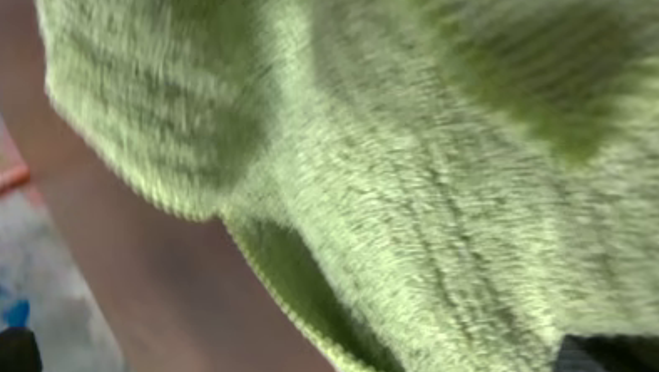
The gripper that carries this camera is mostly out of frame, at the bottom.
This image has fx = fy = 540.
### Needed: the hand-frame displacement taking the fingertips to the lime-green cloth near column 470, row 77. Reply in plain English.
The move is 2.8 centimeters right, 4.9 centimeters up and 1.3 centimeters forward.

